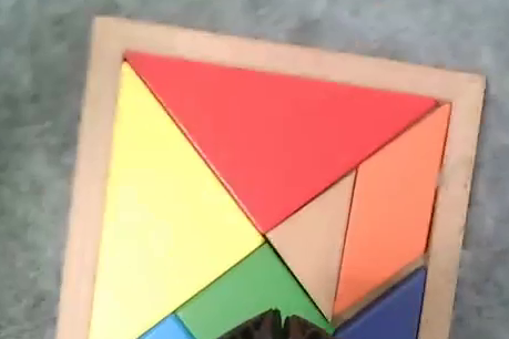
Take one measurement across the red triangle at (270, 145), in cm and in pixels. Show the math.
Real span ≈ 4.9 cm
Endpoints: (258, 230), (281, 74)
Apparent span = √((281 - 258)² + (230 - 74)²) = 158 px
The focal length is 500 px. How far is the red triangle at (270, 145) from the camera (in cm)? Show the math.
Distance = focal length × real span / apparent span = 500 × 4.9 / 158 = 15.5 cm
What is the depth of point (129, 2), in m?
0.16
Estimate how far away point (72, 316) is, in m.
0.16
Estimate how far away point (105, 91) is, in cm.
15.6
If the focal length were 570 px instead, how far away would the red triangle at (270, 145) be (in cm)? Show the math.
Distance = focal length × real span / apparent span = 570 × 4.9 / 158 = 17.7 cm
